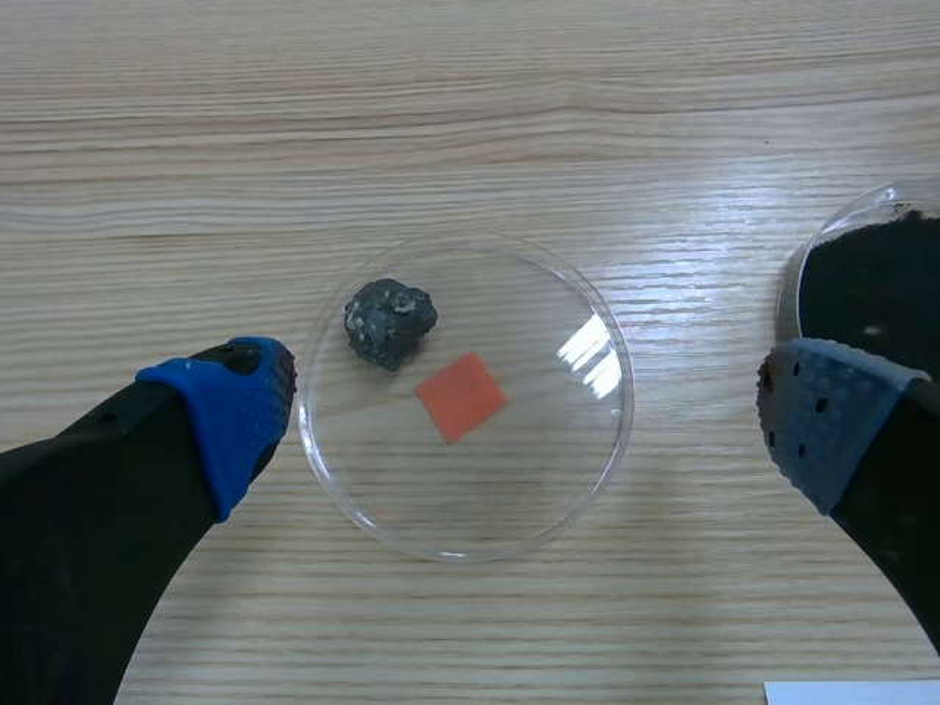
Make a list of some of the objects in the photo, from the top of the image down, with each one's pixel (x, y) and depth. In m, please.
- clear petri dish: [898, 200]; 0.178 m
- black powder: [876, 290]; 0.169 m
- dark gray rock: [387, 320]; 0.153 m
- clear petri dish: [558, 354]; 0.171 m
- orange paper square: [460, 397]; 0.168 m

